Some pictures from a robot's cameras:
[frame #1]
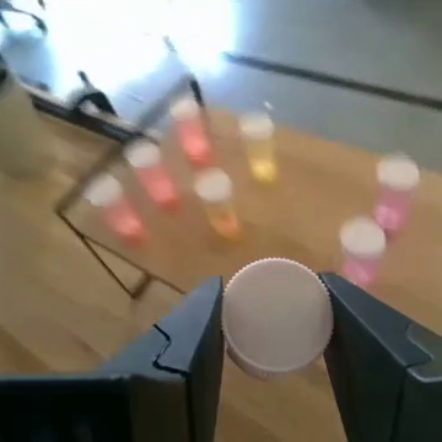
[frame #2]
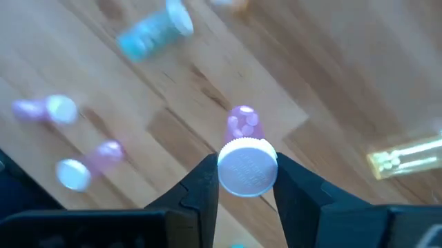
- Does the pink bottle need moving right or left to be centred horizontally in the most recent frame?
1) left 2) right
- 2
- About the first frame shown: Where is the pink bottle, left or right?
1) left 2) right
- 2
